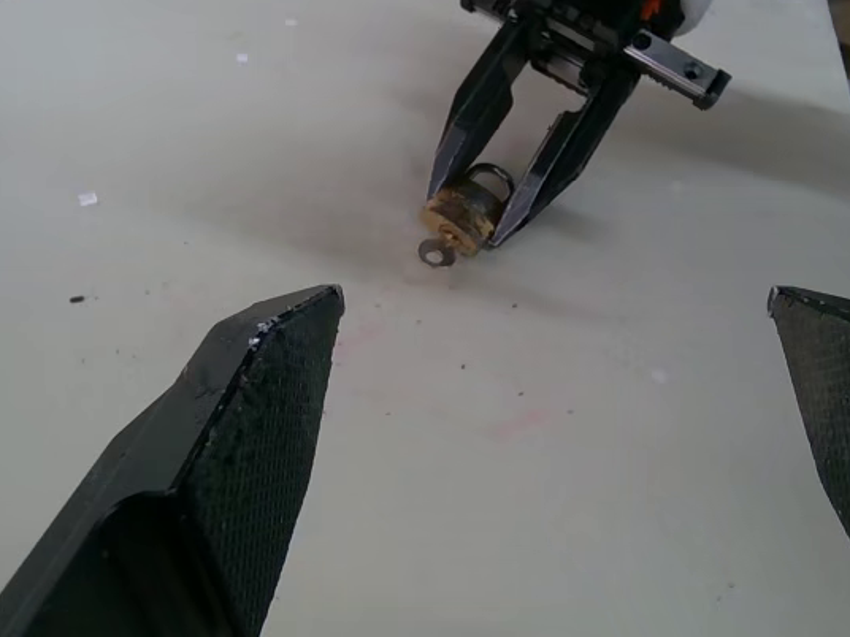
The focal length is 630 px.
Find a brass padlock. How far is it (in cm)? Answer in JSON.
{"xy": [462, 213], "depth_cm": 21.4}
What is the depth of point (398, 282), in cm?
19.7
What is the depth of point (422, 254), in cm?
20.5
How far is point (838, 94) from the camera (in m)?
0.343
